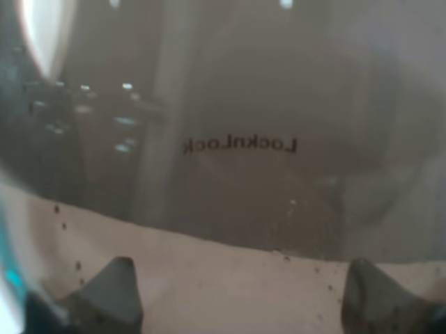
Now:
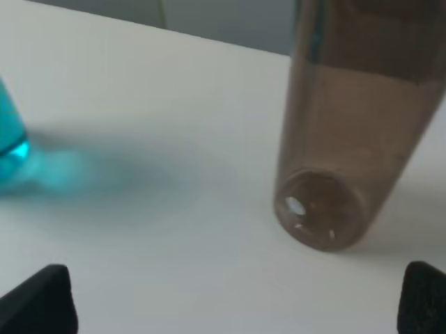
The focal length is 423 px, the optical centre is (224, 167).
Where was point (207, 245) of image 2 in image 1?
out of view
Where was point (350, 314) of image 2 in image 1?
out of view
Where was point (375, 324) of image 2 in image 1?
out of view
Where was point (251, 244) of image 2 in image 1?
out of view
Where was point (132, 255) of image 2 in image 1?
out of view
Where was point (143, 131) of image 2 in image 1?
out of view
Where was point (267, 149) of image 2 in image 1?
out of view
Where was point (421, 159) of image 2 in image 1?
out of view
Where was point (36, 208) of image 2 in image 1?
out of view
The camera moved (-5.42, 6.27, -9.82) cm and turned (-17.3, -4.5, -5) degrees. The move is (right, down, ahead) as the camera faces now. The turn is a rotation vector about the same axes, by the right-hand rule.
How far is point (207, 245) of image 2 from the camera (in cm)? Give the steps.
In image 1: out of view, so can't triangulate
Estimated depth ≈ 26.6 cm
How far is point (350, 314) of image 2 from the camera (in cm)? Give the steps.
In image 1: out of view, so can't triangulate
Estimated depth ≈ 24.2 cm
